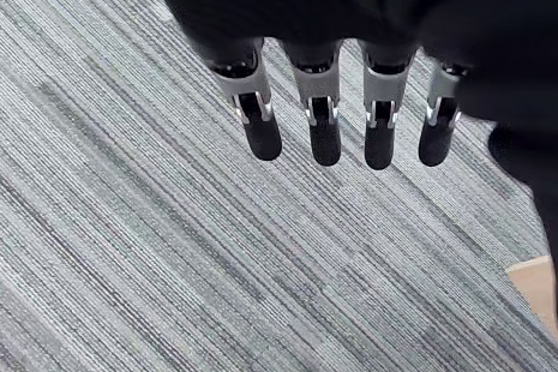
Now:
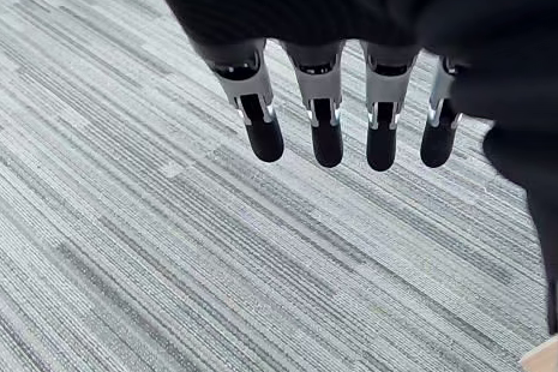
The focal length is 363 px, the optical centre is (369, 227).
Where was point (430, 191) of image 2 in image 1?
hidden
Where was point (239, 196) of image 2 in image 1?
hidden
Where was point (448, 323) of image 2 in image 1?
[445, 228]
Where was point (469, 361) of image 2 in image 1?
[458, 265]
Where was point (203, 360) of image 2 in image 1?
[207, 231]
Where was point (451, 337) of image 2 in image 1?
[446, 242]
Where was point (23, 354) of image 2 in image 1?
[14, 201]
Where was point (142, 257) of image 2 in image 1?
[135, 113]
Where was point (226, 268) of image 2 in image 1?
[229, 140]
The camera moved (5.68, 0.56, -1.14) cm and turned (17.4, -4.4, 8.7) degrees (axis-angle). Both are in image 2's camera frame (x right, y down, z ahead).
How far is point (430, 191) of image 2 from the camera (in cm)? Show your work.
Match in image 1: hidden, so can't triangulate
Depth ≈ 71.9 cm
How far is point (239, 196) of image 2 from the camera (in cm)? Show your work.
Match in image 1: hidden, so can't triangulate
Depth ≈ 66.4 cm
